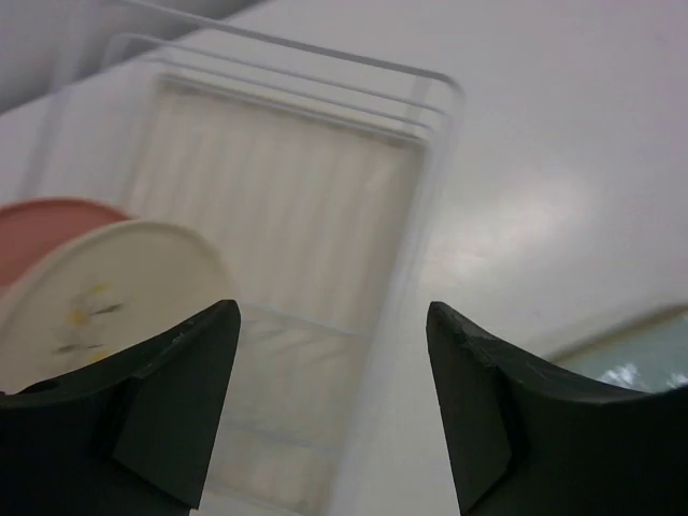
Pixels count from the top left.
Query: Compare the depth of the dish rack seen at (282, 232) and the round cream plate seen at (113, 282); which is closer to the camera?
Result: round cream plate
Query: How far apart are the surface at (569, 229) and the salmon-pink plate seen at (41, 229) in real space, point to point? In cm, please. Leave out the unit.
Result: 46.9
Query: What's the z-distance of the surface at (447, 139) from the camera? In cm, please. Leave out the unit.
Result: 45.3
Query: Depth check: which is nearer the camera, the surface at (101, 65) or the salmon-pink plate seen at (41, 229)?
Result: salmon-pink plate seen at (41, 229)
